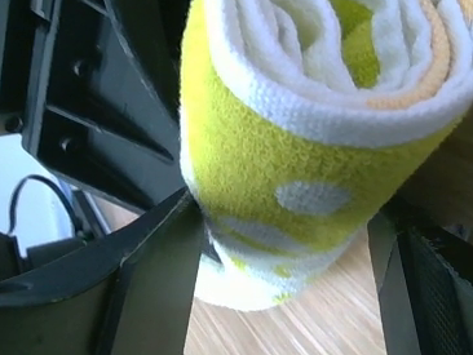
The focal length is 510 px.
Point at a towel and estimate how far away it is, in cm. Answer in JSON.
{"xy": [336, 58], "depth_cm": 9.7}
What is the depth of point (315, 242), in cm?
12.1
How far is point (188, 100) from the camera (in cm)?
10.8
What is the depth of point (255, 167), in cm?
10.2
